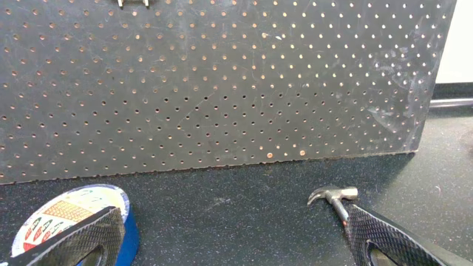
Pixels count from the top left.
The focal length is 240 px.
Q1. how far do I still have to push forward to be even with the small hammer @ <334, 193>
(Unit: cm) No need to be exact. Leave out the unit.
A1. 16

Q2. left or right to line up w/ the small hammer @ <334, 193>?
A2. right

Q3. whats the distance to the tape roll @ <77, 203> from the gripper fingers
(Unit: cm) No need to be exact. Leave out the unit.
A3. 22

